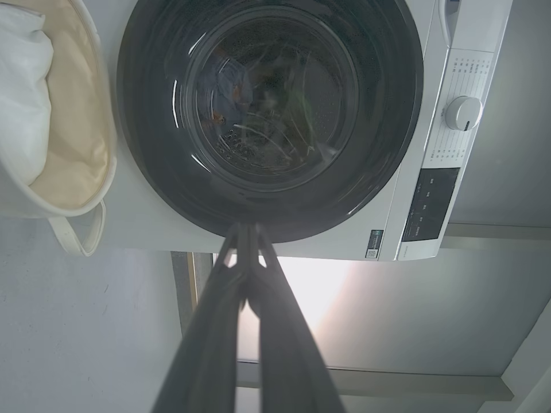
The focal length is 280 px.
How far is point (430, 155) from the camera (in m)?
0.480
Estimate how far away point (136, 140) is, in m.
0.482
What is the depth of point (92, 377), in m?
0.830
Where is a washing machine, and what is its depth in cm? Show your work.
Location: (299, 104)
Opposite edges: (119, 130), (476, 130)
Size in the image = 476 - 119 = 357 px
Actual size ≈ 60.4 cm
Depth = focal length * actual size / size in the image = 280 * 60.4 / 357 = 47.4 cm
